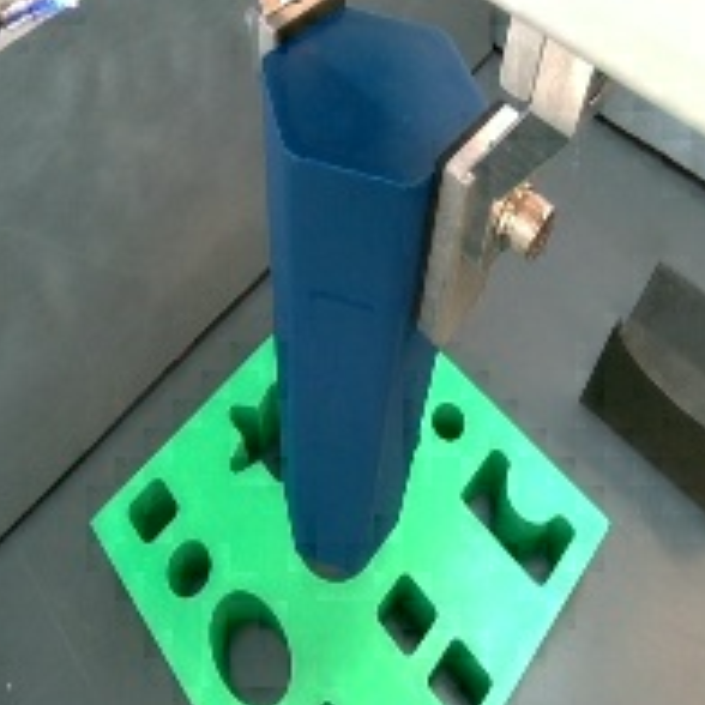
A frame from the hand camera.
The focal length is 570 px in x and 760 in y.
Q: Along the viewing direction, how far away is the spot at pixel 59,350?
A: 403 mm
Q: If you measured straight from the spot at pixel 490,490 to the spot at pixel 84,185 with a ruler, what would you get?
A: 337 mm
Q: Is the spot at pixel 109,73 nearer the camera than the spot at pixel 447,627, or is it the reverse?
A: the spot at pixel 447,627
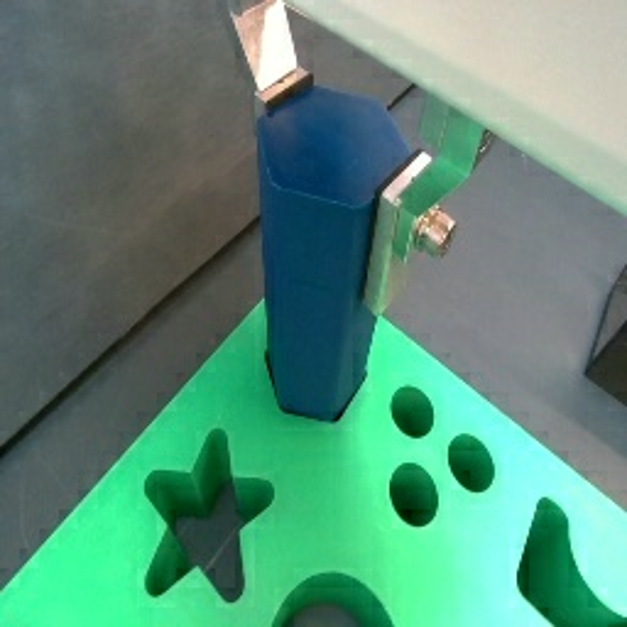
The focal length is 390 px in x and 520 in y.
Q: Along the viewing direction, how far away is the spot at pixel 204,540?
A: 202 mm
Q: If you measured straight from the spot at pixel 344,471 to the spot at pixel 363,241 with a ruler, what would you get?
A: 86 mm
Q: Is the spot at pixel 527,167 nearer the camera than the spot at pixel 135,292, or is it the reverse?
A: the spot at pixel 135,292
